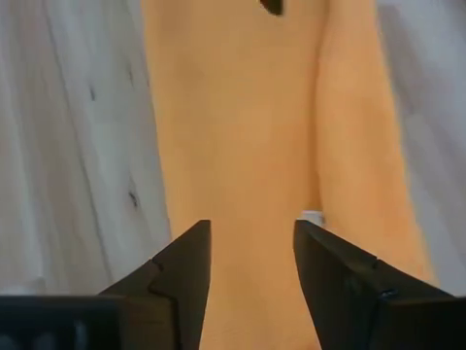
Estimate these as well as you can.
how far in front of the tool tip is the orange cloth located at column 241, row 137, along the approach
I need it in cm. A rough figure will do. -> Approx. 11 cm.
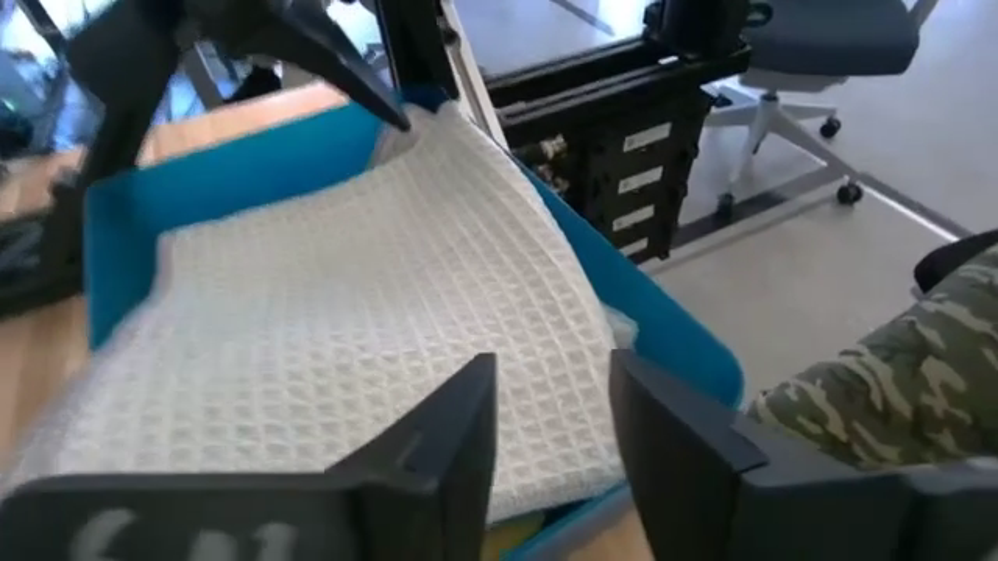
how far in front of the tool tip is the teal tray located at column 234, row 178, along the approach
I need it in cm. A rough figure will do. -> Approx. 18 cm.
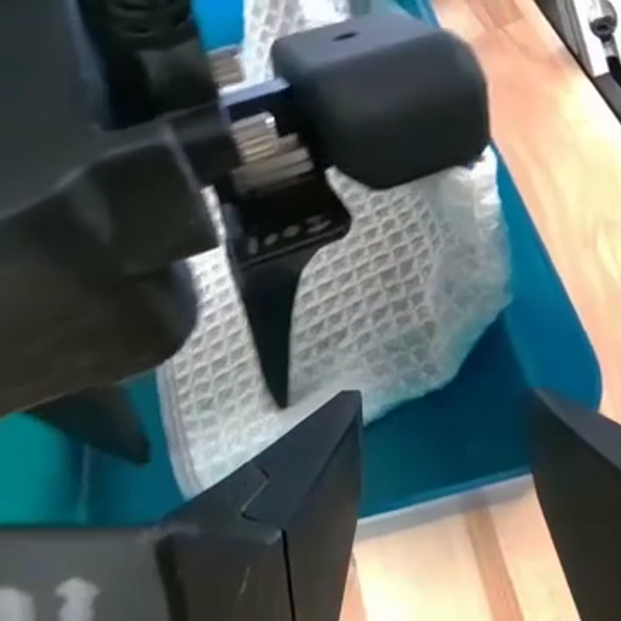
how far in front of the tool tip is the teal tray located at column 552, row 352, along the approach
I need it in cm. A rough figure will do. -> Approx. 6 cm.
